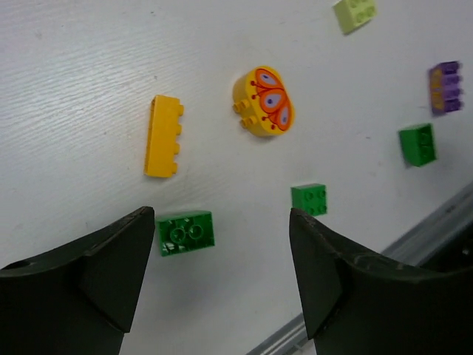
Centring the purple lego at pixel 444,78 horizontally in the frame: does it need to travel right or left?
Left.

Which 3D move takes the green brick at pixel 185,232 to the purple lego at pixel 444,78, stated as camera left/right, up/down and forward/back distances?
Right 308 mm, up 174 mm, forward 109 mm.

